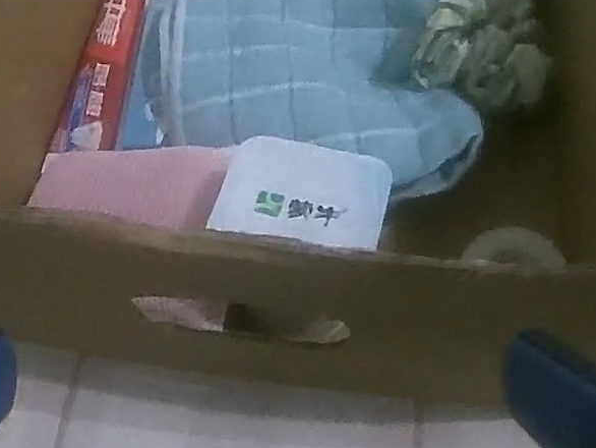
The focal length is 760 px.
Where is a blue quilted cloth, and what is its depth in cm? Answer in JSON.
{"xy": [285, 76], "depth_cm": 36.1}
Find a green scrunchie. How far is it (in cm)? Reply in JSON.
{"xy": [483, 46], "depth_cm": 35.8}
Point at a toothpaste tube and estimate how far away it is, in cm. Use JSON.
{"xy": [107, 61], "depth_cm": 41.0}
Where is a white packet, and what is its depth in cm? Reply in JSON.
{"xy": [300, 199], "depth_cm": 29.0}
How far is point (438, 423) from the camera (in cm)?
28.3
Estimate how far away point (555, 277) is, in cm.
20.1
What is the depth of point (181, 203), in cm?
32.0
